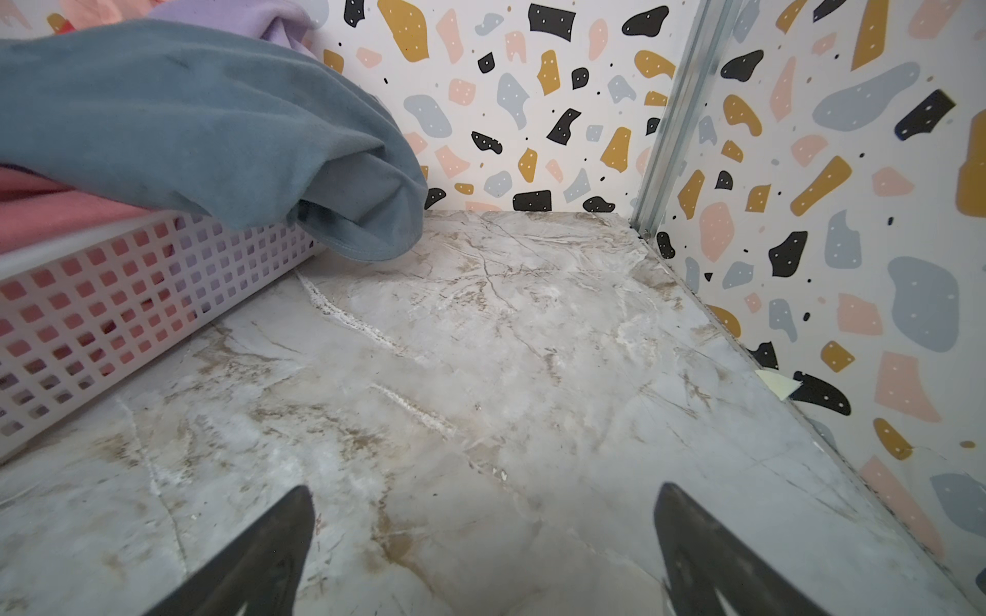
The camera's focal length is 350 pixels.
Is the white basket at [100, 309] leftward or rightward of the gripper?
left
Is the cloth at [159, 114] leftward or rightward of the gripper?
left
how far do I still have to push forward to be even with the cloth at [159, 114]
12.5cm
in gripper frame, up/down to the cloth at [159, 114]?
up 8.9cm
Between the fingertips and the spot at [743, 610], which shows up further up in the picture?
the fingertips
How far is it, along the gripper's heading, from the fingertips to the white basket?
11.3cm
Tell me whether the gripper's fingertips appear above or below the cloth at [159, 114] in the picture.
below
